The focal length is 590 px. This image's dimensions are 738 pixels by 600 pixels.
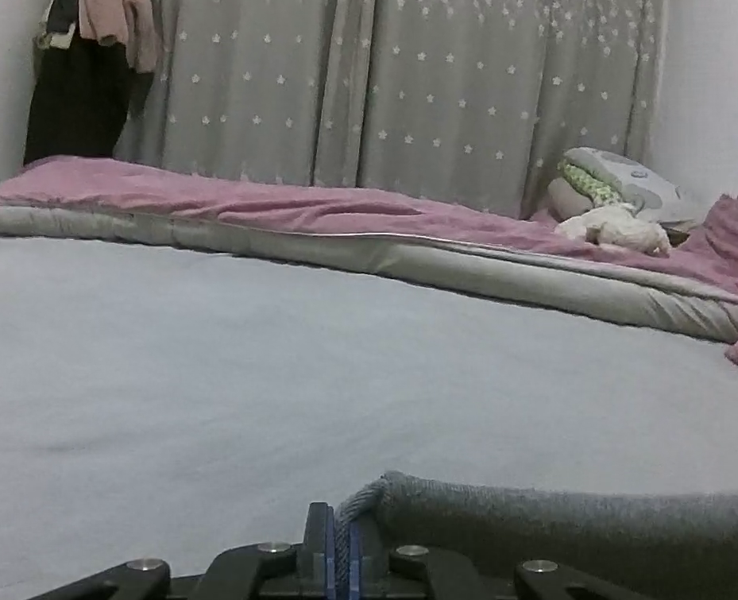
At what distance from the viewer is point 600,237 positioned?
124.5 centimetres

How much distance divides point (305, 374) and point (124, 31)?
2.111 meters

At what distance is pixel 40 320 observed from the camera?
66.9 centimetres

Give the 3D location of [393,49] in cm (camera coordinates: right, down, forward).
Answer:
(11.0, -104.6, 231.3)

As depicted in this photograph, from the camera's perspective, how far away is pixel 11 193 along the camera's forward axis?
116.0cm

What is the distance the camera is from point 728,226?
4.565 feet

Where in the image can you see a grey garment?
[612, 538]

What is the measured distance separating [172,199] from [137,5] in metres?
1.605

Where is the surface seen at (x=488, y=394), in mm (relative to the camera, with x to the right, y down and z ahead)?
(133, 103, 644)

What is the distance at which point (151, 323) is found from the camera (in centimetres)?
71.6

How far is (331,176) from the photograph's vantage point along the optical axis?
243.8 centimetres

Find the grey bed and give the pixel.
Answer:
[175, 371]

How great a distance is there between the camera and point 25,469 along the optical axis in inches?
15.01

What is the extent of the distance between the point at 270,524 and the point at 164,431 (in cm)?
14.8

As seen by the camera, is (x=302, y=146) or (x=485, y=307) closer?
(x=485, y=307)

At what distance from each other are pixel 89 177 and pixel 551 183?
1.821 m

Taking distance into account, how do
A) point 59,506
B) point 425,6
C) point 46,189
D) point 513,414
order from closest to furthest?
point 59,506, point 513,414, point 46,189, point 425,6

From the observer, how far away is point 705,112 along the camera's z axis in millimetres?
1966

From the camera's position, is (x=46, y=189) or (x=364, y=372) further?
(x=46, y=189)
